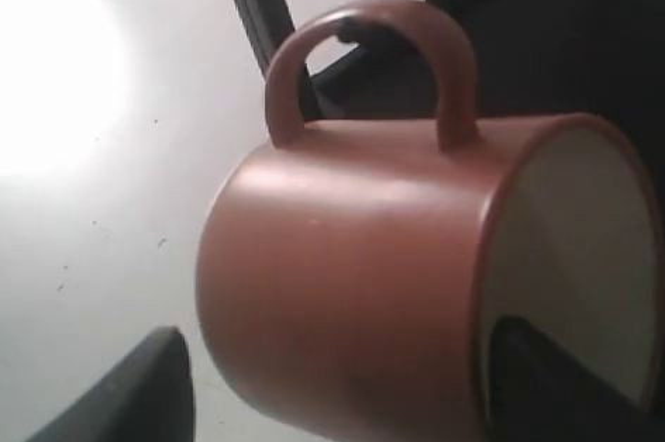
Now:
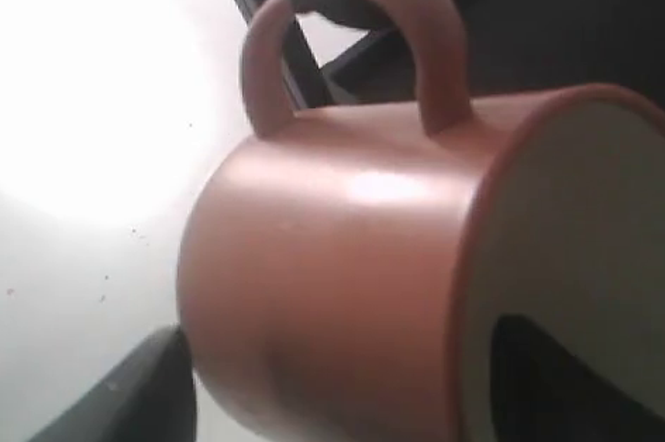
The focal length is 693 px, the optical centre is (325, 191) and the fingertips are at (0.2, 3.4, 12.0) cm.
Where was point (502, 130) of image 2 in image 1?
[506, 149]
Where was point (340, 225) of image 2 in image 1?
[367, 229]
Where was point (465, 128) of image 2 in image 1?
[473, 146]
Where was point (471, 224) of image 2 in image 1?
[487, 231]
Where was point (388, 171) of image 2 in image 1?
[410, 182]
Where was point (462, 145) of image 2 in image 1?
[473, 161]
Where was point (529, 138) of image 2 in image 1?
[531, 158]
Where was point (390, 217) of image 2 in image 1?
[416, 223]
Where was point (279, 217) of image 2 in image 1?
[305, 218]
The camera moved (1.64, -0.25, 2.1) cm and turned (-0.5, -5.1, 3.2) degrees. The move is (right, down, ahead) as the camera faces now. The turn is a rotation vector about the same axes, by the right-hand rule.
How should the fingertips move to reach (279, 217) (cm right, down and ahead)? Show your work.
Match in image 1: (305, 218)
Lens distortion: small
Without the rotation = (305, 218) rotated by (0.5, 5.1, -3.2) degrees = (368, 211)
Shift in x = 368 - 279 = 89 px
Pixels from centre = 368 - 325 = 43 px
Depth = (focal length * move right - pixels from centre * move ahead) / shift = (693 * 1.64 - 43 * 2.1) / 89 = (1136.52 - 90.3) / 89 = 1046.22 / 89 = 11.8 cm
Right of the camera = (x - centre x) * depth / focal length = (279 - 325) * 11.8 / 693 = -0.8 cm
Down from the camera = (y - centre y) * depth / focal length = (217 - 191) * 11.8 / 693 = 0.4 cm
Offset = (right, down, depth) - fingertips = (-0.8, 0.4, 11.8) - (0.2, 3.4, 12.0) = (-1.0, -3.0, -0.2) cm
Between the fingers? no
